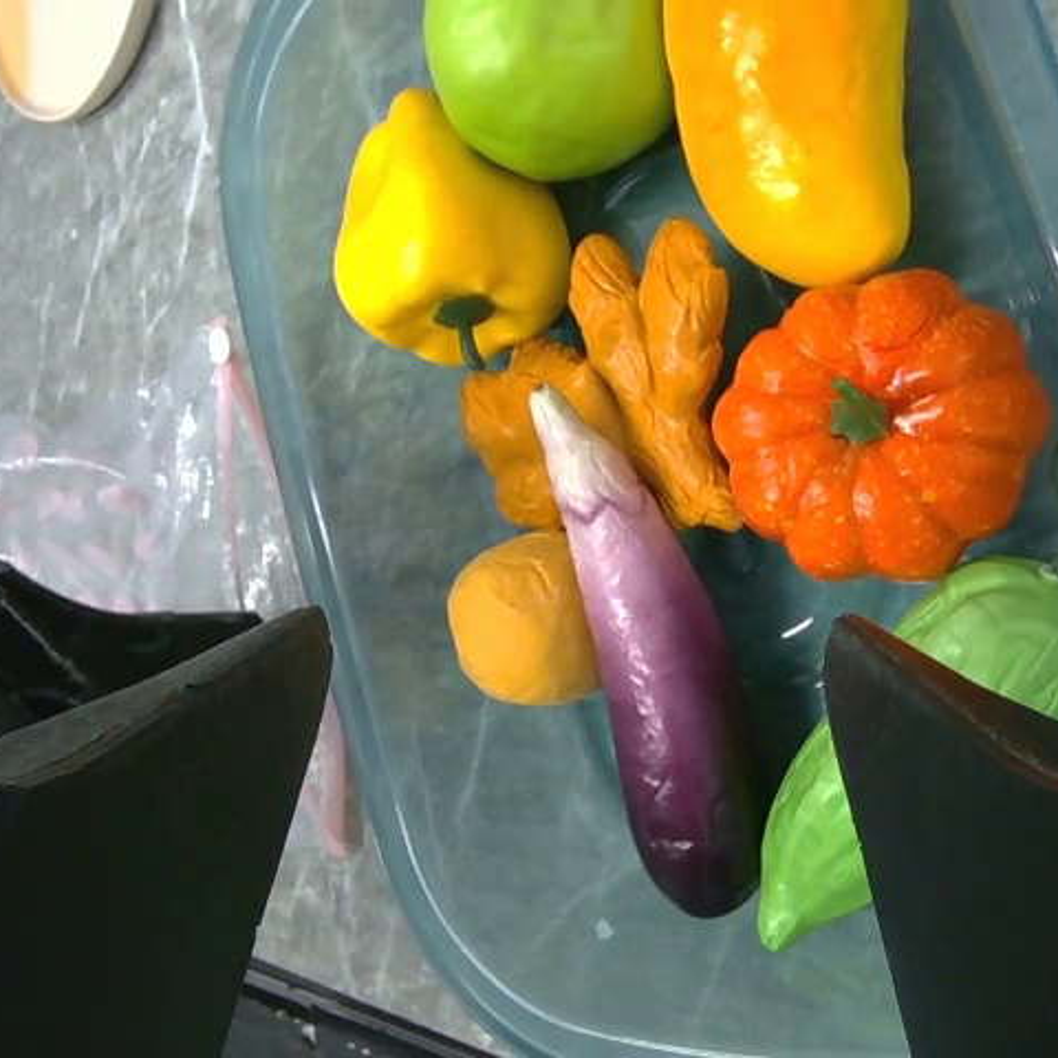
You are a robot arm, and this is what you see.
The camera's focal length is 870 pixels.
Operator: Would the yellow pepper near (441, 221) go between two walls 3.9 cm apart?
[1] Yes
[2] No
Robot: 2
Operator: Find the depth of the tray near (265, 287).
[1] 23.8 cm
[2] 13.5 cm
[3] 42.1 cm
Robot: 3
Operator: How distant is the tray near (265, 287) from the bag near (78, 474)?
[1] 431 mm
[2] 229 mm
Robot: 2
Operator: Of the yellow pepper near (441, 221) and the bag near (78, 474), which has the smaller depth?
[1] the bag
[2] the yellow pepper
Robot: 2
